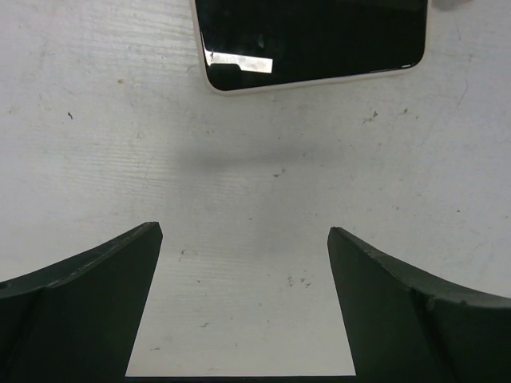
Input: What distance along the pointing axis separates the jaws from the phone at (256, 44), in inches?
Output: 4.5
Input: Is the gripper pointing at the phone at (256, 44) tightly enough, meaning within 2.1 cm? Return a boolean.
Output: False
